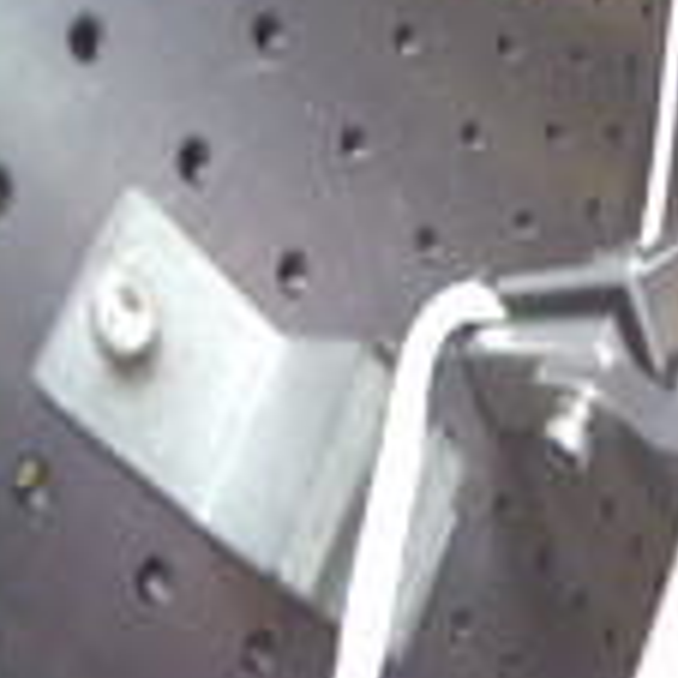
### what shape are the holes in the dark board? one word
Round

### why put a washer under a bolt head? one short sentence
It spreads the clamping load and protects the surface underneath.

### Camera-to-spot at pixel (309, 207) range (cm)?
11.6 cm

### Of the spot at pixel (561, 189) and the fixture near (225, 411), which has the smaller depth?
the fixture near (225, 411)

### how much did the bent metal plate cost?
Can't tell from a photo.

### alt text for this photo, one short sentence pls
A bent metal bracket and a white cable in front of a dark perforated board.

### Which one is deeper in the image, the spot at pixel (183, 357) or the spot at pixel (393, 189)?
the spot at pixel (393, 189)

